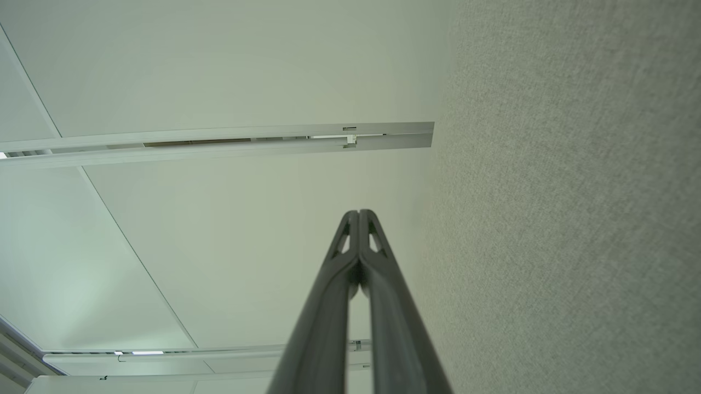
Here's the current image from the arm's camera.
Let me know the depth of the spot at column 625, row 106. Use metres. Maybe 0.122 metres.
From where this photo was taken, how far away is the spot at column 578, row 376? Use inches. Depth: 6.1 inches.
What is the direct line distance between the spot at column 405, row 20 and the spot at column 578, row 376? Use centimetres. I'd say 65.2 centimetres.
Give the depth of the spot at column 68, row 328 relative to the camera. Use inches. About 44.0 inches from the camera.
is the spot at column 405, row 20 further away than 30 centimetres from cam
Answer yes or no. Yes
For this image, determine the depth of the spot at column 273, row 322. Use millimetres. Depth: 1181 millimetres.
